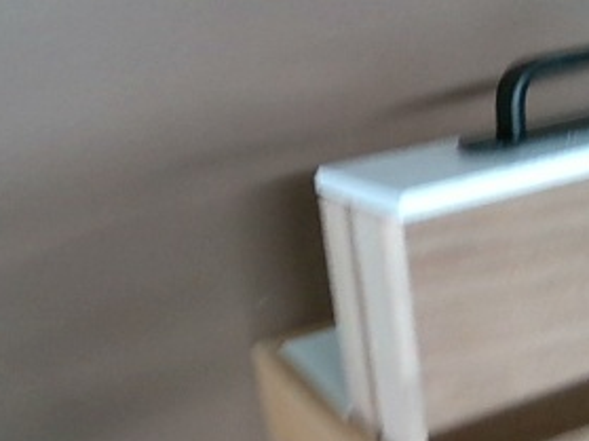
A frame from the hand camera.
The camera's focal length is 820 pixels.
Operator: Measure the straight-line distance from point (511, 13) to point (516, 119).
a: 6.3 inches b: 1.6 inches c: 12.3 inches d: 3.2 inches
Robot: a
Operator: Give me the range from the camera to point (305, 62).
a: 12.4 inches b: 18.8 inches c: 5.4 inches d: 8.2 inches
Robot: b
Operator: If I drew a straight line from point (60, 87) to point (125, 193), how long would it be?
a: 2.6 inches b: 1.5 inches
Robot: a
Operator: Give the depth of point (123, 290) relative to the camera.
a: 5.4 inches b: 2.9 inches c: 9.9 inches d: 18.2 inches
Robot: d
